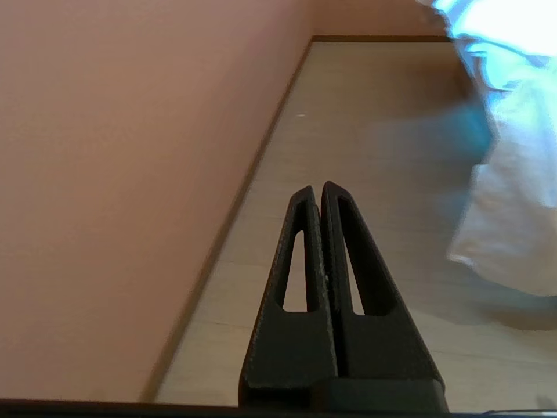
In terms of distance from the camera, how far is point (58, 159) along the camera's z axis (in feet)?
1.548

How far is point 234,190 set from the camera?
3.818ft

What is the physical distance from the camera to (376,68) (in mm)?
2236

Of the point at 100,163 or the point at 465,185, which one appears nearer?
the point at 100,163

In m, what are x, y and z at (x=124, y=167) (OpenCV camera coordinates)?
(-0.248, -0.067, 0.612)

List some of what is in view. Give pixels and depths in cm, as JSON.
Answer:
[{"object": "duvet", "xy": [551, 173], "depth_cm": 50.6}]

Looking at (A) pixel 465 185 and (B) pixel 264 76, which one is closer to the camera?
(A) pixel 465 185

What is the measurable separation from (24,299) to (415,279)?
2.705ft

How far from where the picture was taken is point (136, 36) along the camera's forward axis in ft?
2.045

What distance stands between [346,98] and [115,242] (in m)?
1.570

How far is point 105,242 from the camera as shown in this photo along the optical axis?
573 mm

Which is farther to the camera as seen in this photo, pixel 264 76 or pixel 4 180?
pixel 264 76

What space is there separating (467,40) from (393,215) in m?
0.522

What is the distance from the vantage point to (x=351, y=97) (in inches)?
75.01

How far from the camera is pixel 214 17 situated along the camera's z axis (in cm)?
93.5

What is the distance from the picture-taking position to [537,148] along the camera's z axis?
0.519 metres

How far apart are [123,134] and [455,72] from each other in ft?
6.679

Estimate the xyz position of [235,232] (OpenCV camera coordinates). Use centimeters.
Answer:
(-12.6, 6.9, 112.7)
